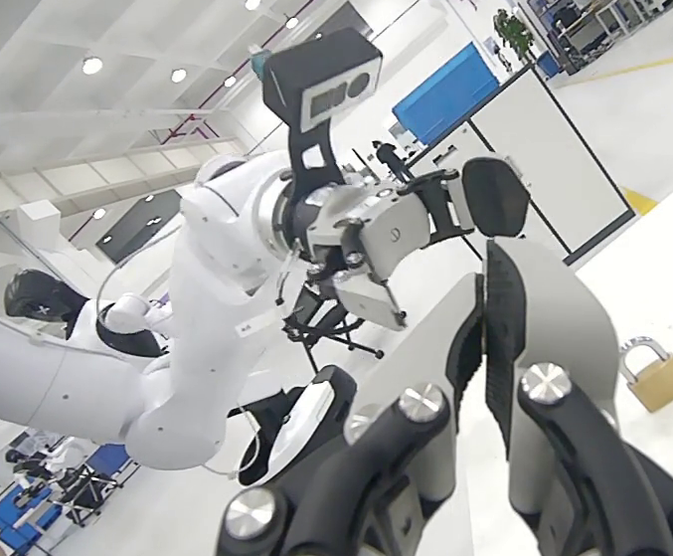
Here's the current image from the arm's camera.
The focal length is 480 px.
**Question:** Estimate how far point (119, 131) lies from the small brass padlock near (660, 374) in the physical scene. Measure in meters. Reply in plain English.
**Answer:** It comes to 8.08 meters.

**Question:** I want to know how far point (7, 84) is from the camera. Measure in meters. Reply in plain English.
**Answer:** Roughly 5.80 meters from the viewpoint.

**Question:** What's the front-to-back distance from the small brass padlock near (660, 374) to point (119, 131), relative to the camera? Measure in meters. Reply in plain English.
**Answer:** Estimated 7.08 meters.

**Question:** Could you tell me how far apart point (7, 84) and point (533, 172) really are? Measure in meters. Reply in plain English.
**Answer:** About 6.02 meters.

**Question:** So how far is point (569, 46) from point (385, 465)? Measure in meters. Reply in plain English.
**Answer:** approx 7.26 meters

